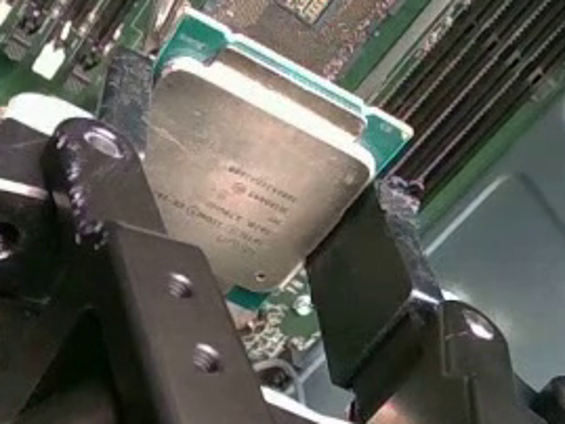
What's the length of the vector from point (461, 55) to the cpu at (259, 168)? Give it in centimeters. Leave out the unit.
15.2
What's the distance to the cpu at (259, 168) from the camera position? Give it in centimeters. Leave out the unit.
14.4
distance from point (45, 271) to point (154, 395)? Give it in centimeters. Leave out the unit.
4.2
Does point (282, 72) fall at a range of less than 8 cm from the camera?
no
